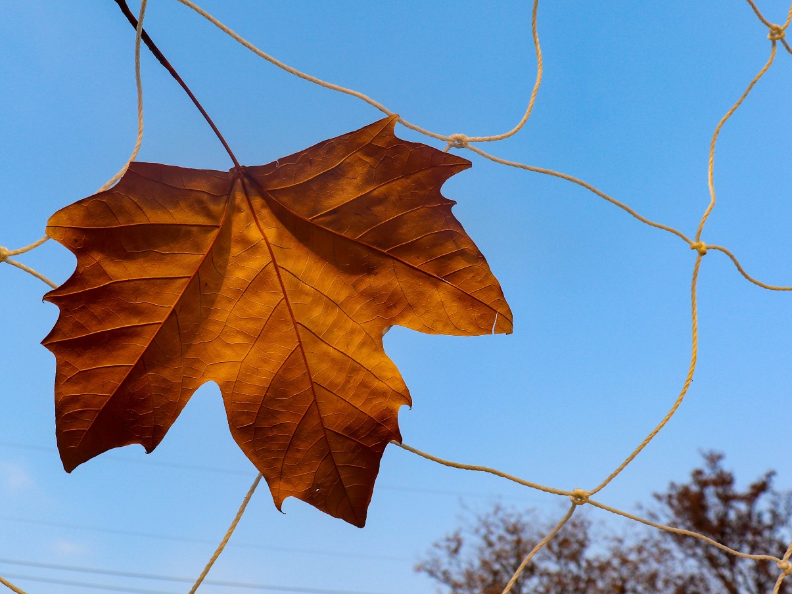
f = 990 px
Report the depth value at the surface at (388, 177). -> Approx. 0.381 m.
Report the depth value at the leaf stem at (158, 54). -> Approx. 0.370 m.
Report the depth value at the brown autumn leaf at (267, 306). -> Approx. 0.375 m.
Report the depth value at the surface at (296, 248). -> Approx. 0.380 m.
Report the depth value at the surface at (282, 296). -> Approx. 0.377 m.
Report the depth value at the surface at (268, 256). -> Approx. 0.378 m.
